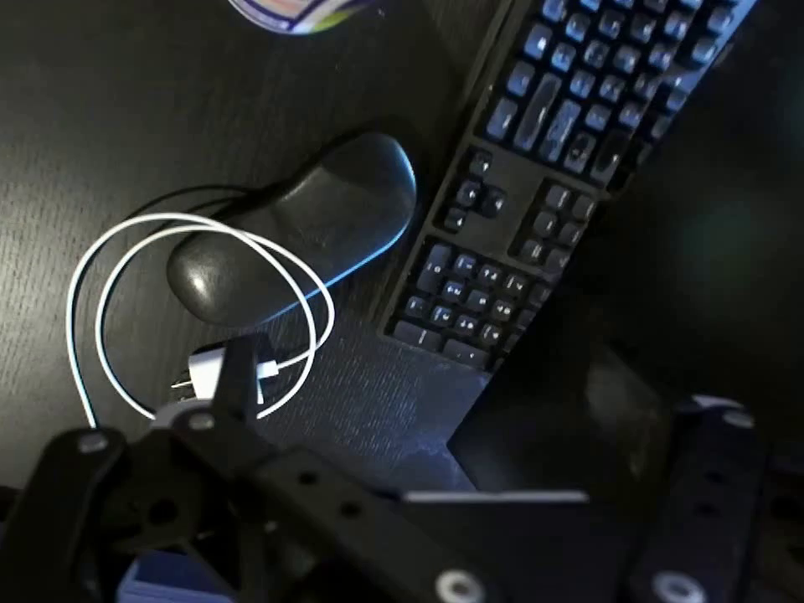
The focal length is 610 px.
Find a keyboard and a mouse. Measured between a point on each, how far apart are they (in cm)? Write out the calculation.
Keyboard: at (596, 64), depth ≈ 37.0 cm
Mouse: at (332, 214), depth ≈ 37.5 cm
Offset across the image ≈ 18.3 cm
Depth offset = 37.5 - 37.0 = 0.5 cm
Distance = sqrt(offset across the image^2 + depth offset^2) = sqrt(18.3^2 + 0.5^2) = 18.3 cm
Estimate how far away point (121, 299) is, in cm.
41.1
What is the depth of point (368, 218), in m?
0.376
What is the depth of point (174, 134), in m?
0.385
